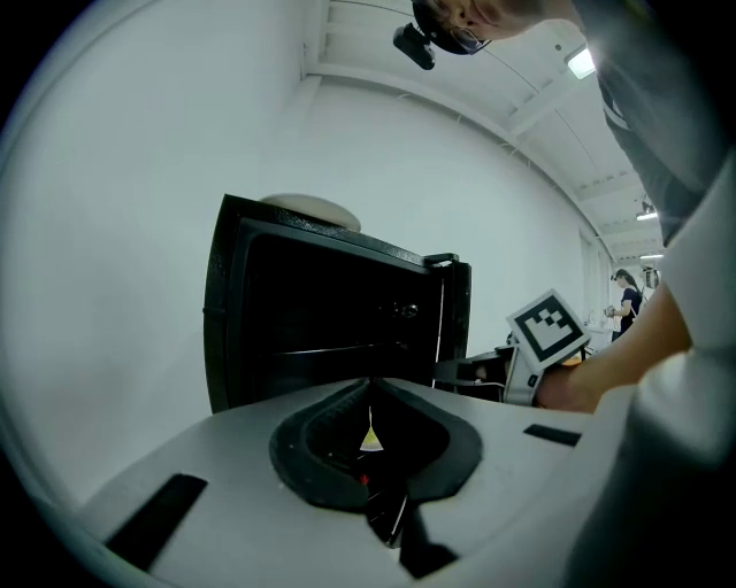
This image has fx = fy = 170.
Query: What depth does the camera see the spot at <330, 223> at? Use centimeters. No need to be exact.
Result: It's roughly 19 cm from the lens.
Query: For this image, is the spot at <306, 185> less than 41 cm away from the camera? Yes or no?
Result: no
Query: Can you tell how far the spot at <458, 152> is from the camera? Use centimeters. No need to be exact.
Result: About 111 cm from the camera.
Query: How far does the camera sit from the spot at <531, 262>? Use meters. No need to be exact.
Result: 1.28 m from the camera.
